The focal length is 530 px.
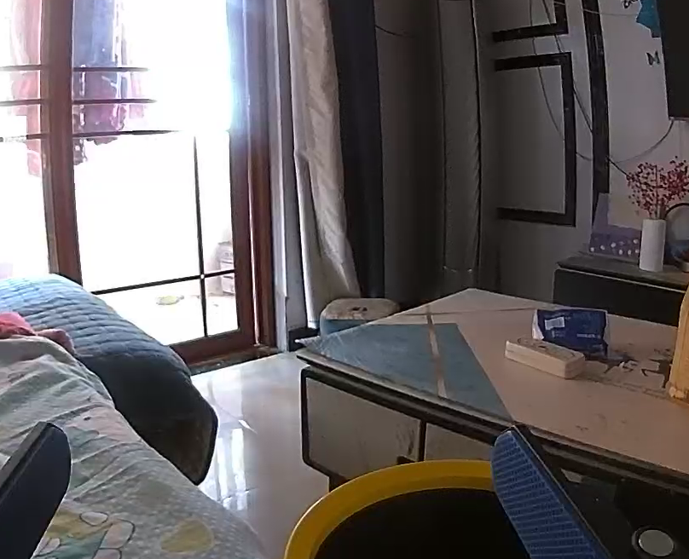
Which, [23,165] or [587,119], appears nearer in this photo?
[23,165]

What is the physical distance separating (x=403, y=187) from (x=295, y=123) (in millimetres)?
622

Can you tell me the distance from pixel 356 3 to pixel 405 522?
2162mm

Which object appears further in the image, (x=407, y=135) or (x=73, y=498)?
(x=407, y=135)

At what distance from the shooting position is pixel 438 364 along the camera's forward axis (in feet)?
3.154

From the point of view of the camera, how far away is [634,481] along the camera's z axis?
23.12 inches

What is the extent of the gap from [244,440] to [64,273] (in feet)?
2.884

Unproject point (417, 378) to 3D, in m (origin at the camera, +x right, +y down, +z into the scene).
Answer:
(0.130, 0.173, 0.902)

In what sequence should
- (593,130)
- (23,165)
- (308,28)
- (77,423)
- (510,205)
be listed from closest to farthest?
(77,423), (23,165), (308,28), (593,130), (510,205)

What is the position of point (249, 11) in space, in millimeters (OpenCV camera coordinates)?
(-385, -1169, 2038)

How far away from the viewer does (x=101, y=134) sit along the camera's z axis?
5.829 feet

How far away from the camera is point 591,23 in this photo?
201.1 cm

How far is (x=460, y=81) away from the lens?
222.1 centimetres

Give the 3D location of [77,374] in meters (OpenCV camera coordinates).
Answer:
(-0.311, 0.112, 0.550)

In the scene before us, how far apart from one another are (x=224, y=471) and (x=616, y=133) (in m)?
2.064

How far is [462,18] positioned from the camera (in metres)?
2.146

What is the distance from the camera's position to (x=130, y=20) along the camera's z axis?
1759 millimetres

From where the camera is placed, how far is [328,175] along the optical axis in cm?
203.1

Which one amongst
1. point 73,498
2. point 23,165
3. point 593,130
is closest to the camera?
point 73,498

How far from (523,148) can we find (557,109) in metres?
0.265

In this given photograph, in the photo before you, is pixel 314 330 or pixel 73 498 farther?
pixel 314 330

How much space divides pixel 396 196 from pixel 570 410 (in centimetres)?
173.9

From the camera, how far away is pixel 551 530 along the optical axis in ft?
0.267
